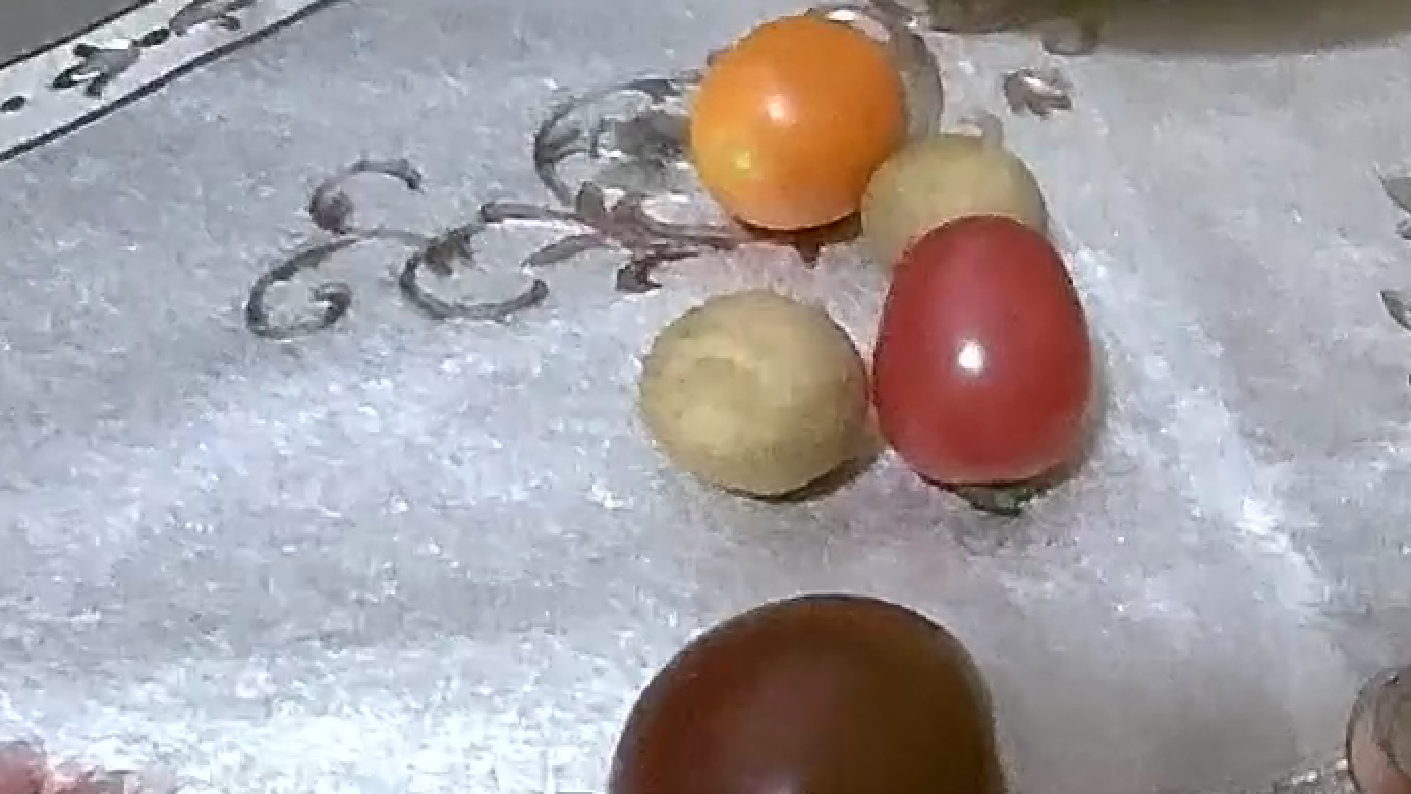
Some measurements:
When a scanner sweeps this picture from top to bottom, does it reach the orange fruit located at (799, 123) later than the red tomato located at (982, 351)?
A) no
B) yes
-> A
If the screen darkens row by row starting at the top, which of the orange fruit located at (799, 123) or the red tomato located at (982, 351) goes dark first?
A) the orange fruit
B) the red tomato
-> A
